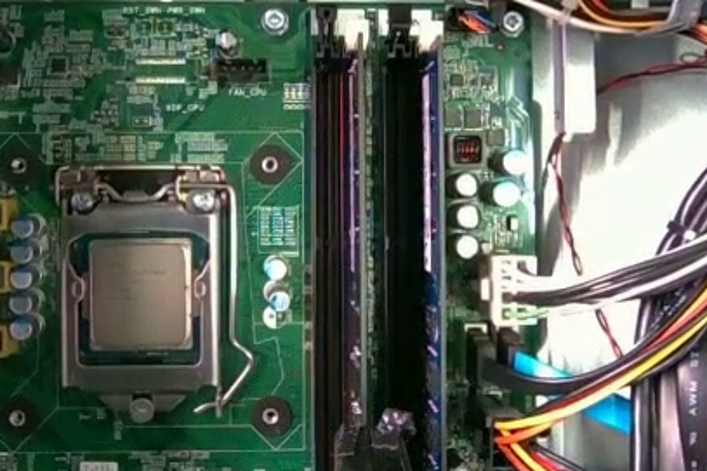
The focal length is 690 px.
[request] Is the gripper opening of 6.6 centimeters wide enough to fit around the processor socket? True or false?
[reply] true
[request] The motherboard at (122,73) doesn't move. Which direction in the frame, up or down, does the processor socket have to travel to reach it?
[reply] up
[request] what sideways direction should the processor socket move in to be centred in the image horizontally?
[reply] right
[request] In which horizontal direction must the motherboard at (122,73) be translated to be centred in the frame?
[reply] right
